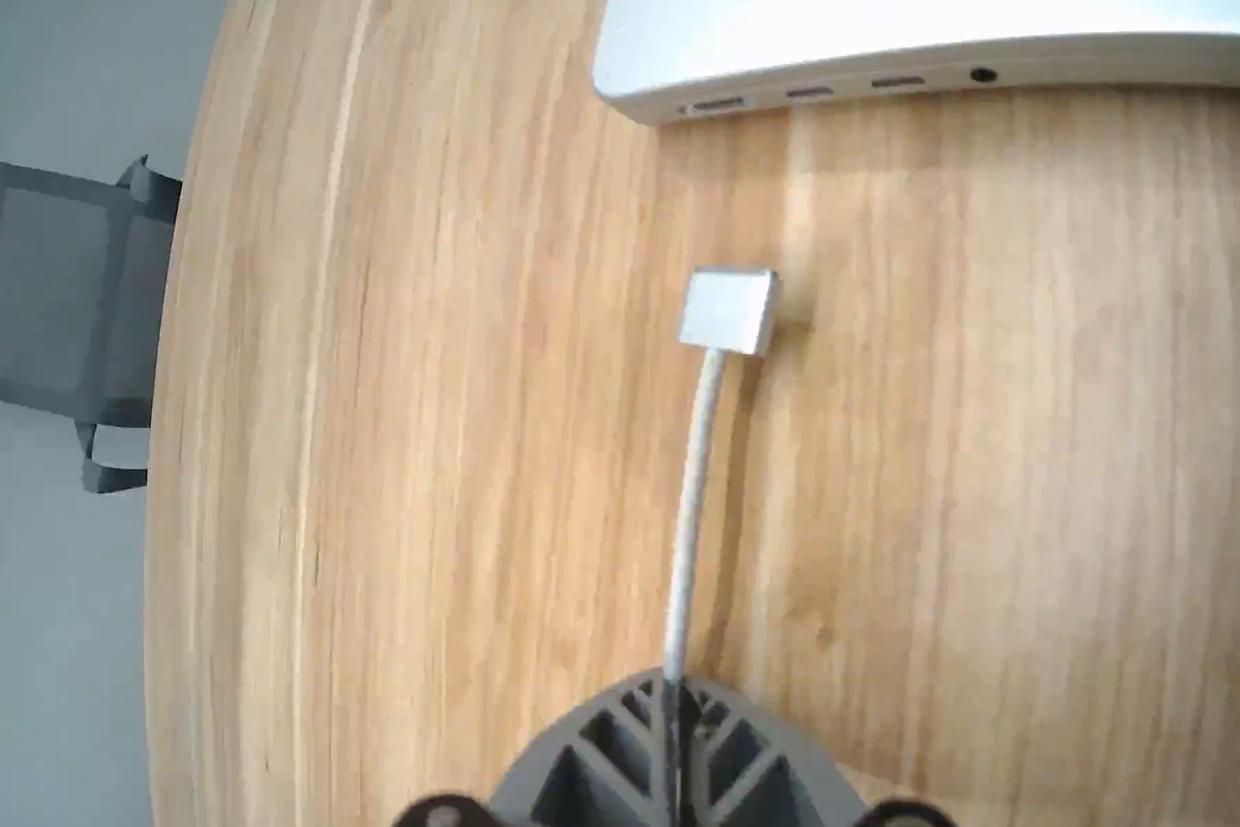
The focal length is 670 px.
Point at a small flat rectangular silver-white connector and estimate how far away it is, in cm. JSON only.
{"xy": [726, 310], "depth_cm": 10.6}
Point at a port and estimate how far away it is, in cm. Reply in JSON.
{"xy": [719, 106], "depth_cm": 11.3}
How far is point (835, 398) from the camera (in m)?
0.107
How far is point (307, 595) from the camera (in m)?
0.234
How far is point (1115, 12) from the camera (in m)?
0.066
